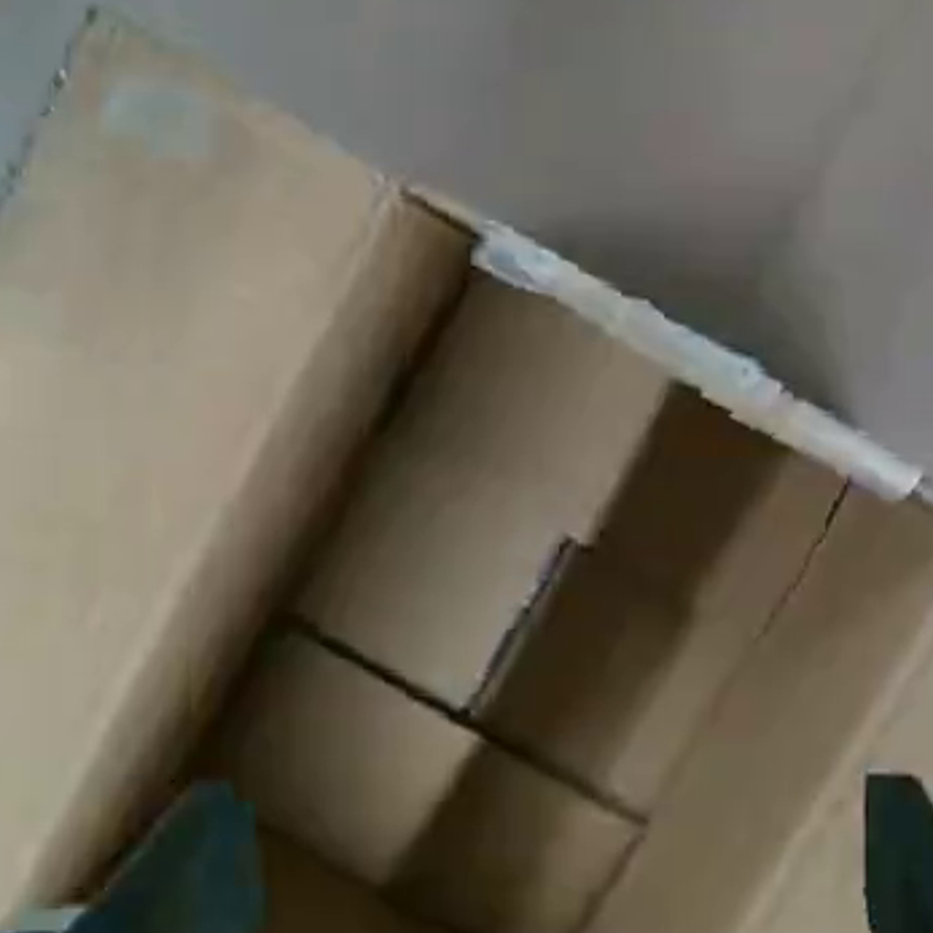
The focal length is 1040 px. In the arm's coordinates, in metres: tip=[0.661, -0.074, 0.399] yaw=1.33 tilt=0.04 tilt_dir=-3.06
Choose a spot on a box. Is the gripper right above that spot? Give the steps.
Box: pixel (509, 549)
Spot straight below the gripper: (621, 467)
Gap right in the picture ≈ -0.059 m
Gap up in the picture ≈ -0.043 m
Picture right, in the arm's axes = (cos(yaw), sin(yaw)) = (cos(1.33), sin(1.33)) = (0.238, 0.971)
Picture up, in the arm's axes = (-sin(yaw), cos(yaw)) = (-0.971, 0.238)
Move = gap right × picture right + gap up × picture up = -0.059 × (0.238, 0.971) + (-0.043) × (-0.971, 0.238) = (0.028, -0.068) m
Target = tip + move = (0.661, -0.074) + (0.028, -0.068) = (0.689, -0.142) m
Length of the move = √(0.028² + (-0.068)²) = 0.074 m
Lined up (within 0.02 m)? 0.074 ≥ 0.02, so no
